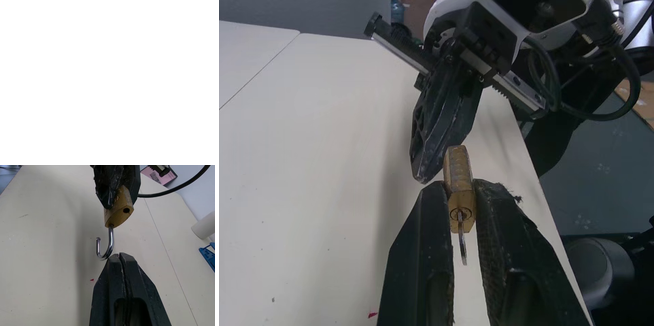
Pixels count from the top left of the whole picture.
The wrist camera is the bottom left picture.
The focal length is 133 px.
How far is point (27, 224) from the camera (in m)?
0.205
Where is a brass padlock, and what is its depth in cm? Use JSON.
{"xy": [118, 210], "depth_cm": 8.9}
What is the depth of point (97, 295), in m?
0.062
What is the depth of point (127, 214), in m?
0.094
